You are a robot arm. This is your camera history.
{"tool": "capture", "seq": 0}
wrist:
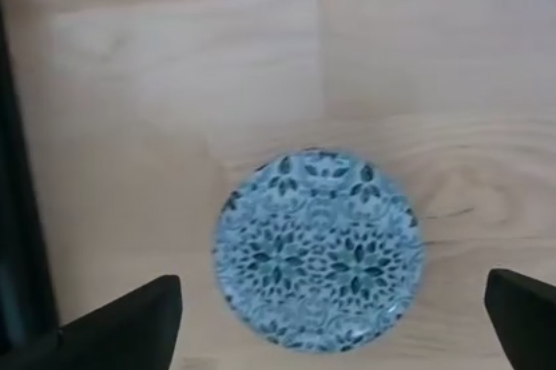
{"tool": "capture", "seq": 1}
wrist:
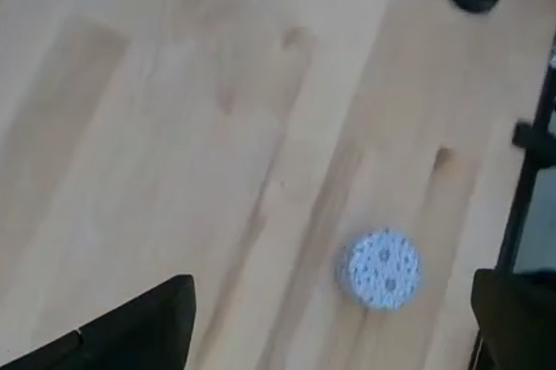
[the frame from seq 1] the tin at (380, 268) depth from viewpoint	329 mm.
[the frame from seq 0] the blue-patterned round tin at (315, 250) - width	61 mm.
